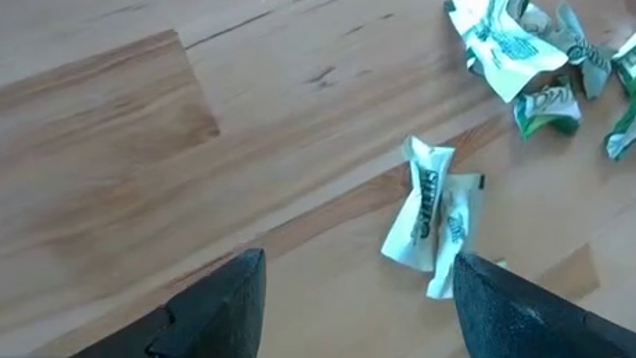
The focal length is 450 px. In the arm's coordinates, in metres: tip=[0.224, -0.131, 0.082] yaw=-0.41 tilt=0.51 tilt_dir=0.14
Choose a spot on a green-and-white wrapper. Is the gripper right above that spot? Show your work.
Green-and-white wrapper: at (409, 246)
Where the gripper would land: (260, 227)
Gap right in the image ≈ 0.068 m
Gap up in the image ≈ -0.012 m
Image right, in the arm's axes = (cos(yaw), sin(yaw)) = (cos(-0.41), sin(-0.41)) = (0.917, -0.399)
Image up, in the arm's axes = (-sin(yaw), cos(yaw)) = (0.399, 0.917)
Move = gap right × image right + gap up × image up = 0.068 × (0.917, -0.399) + (-0.012) × (0.399, 0.917) = (0.058, -0.038) m
Target = tip + move = (0.224, -0.131) + (0.058, -0.038) = (0.282, -0.169) m
Length of the move = √(0.058² + (-0.038)²) = 0.069 m
Lined up (within 0.02 m)? 0.069 ≥ 0.02, so no
